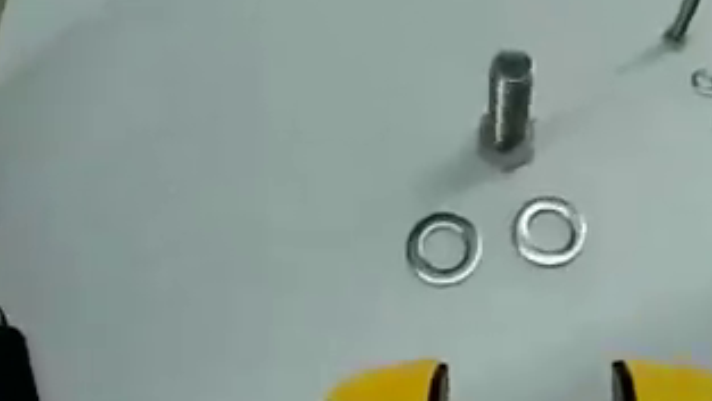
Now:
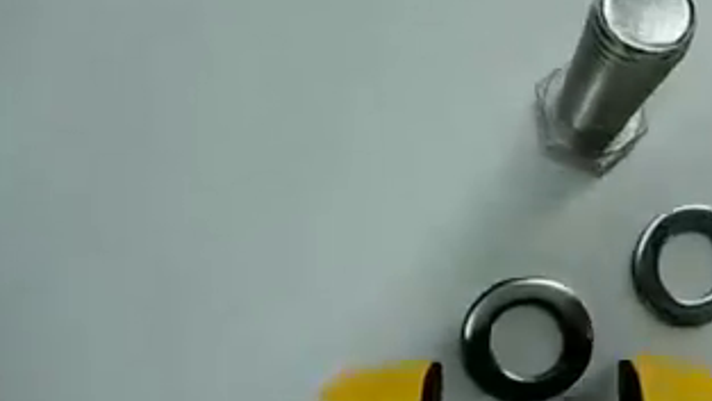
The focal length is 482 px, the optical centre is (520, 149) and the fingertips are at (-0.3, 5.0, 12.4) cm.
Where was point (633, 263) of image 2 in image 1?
[514, 222]
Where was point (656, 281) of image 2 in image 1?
[526, 236]
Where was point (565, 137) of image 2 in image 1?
[489, 147]
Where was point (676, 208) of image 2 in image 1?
[547, 196]
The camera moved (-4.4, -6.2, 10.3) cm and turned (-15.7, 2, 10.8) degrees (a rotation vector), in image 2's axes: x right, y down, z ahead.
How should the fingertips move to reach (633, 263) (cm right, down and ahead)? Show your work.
Match in image 1: (514, 222)
Lens distortion: small
With the camera's turn undone = (514, 222) rotated by (15.7, -2, -10.8) degrees = (498, 91)
Parallax in y = 91 − 263 = -172 px
Pixels from centre = 91 − 149 = -58 px
Depth = (focal length × move down − pixels from centre × move ahead) / parallax = (482 × (-6.2) − (-58) × 10.3) / (-172) = (-2988.4 − (-597.4)) / (-172) = -2391 / (-172) = 13.9 cm
Right of the camera ≈ 3.4 cm
Down from the camera ≈ 3.4 cm
Offset = (right, down, depth) − fingertips = (3.4, 3.4, 13.9) − (-0.3, 5.0, 12.4) = (3.7, -1.6, 1.5) cm
If I closed now, would that point be between the fingertips? maybe
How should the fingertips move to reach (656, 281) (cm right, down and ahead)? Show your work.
Match in image 1: (526, 236)
Lens distortion: small
With the camera's turn undone = (526, 236) rotated by (15.7, -2, -10.8) degrees = (513, 103)
Parallax in y = 103 − 281 = -178 px
Pixels from centre = 103 − 149 = -46 px
Depth = (focal length × move down − pixels from centre × move ahead) / parallax = (482 × (-6.2) − (-46) × 10.3) / (-178) = (-2988.4 − (-473.8)) / (-178) = -2514.6 / (-178) = 14.1 cm
Right of the camera ≈ 4.2 cm
Down from the camera ≈ 4.1 cm
Offset = (right, down, depth) − fingertips = (4.2, 4.1, 14.1) − (-0.3, 5.0, 12.4) = (4.5, -0.9, 1.7) cm
If I closed now, would that point be between the fingertips? no
